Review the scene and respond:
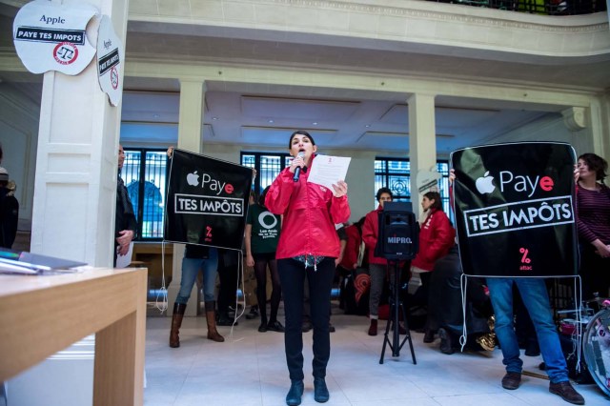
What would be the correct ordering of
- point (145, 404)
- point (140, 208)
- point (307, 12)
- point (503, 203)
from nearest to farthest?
point (145, 404)
point (503, 203)
point (307, 12)
point (140, 208)

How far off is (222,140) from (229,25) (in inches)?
235

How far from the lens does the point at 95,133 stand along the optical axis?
2.24 meters

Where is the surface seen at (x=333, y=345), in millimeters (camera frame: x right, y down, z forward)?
(268, 1356, 3633)

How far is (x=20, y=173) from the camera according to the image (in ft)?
24.8

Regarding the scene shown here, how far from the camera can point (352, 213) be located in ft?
36.1

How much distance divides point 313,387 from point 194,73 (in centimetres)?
477

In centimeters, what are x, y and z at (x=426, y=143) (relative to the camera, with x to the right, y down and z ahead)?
(196, -96, 616)

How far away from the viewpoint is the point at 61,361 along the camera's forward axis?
73.9 inches

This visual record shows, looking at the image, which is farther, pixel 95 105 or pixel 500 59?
pixel 500 59

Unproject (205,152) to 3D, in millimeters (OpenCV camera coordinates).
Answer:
(-2787, -1400, 10680)

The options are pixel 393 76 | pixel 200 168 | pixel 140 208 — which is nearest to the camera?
pixel 200 168

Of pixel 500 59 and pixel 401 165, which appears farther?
pixel 401 165

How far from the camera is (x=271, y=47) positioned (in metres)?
5.29

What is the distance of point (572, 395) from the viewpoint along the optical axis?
2.22 metres

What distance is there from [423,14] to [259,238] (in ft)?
11.8

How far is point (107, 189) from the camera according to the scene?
7.81 ft

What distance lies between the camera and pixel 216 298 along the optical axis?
18.1 feet

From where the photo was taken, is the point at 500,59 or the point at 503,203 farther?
the point at 500,59

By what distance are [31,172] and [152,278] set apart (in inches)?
133

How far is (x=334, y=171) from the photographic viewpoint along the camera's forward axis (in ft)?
7.15

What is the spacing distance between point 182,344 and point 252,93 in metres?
4.79

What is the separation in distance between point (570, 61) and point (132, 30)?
6.00 meters
